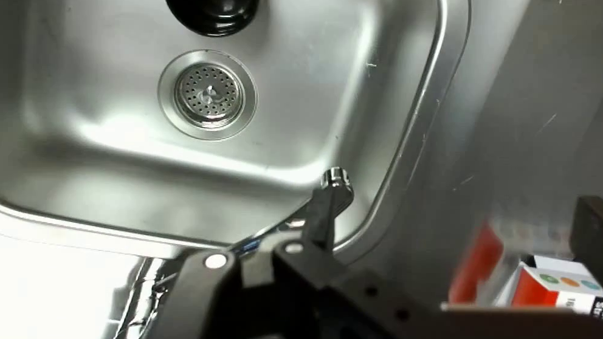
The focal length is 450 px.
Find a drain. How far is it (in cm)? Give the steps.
Pixel: (205, 84)
Edges: (158, 95), (254, 95)
Apparent span = 254 − 158 = 96 px
Real span ≈ 11.7 cm
Depth = focal length × real span ÷ apparent span = 450 × 11.7 ÷ 96 = 54.8 cm
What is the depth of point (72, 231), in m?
0.47
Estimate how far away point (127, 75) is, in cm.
53.8
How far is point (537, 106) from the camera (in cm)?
51.1
